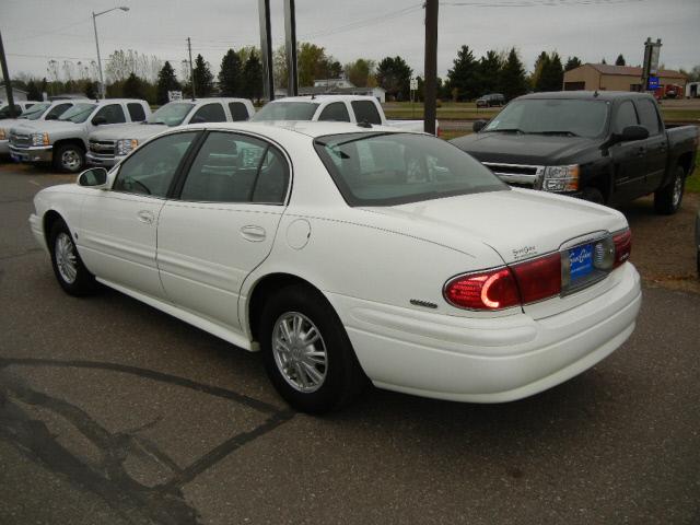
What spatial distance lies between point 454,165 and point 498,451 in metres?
1.83

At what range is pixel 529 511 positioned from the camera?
8.69ft

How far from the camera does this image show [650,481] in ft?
9.29

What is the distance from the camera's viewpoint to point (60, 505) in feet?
8.75

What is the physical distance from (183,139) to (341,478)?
2.62 metres

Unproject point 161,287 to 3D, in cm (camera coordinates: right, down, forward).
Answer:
(-128, 17, 427)

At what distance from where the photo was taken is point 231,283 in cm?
364

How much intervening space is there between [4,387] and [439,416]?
2.57 m

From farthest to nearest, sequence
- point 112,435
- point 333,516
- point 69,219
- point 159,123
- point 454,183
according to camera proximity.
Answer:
1. point 159,123
2. point 69,219
3. point 454,183
4. point 112,435
5. point 333,516

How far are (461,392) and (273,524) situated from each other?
0.97 metres

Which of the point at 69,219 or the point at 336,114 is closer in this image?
the point at 69,219

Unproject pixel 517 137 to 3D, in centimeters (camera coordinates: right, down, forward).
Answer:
(210, -156, 786)

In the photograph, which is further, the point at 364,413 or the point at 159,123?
the point at 159,123

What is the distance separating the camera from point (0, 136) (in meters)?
18.9

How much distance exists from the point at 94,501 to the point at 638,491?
2.36 m

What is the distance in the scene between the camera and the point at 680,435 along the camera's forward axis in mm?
3225

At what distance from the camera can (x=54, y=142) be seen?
15961mm

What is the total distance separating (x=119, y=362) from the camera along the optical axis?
4.16 metres

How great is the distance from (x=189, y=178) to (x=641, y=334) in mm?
3445

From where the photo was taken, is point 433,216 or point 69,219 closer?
point 433,216

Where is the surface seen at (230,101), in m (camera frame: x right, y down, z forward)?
(-2.76, -3.72, 14.51)

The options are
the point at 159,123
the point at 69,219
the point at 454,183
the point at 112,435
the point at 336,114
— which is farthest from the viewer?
the point at 159,123

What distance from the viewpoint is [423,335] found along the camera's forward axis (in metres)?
2.79
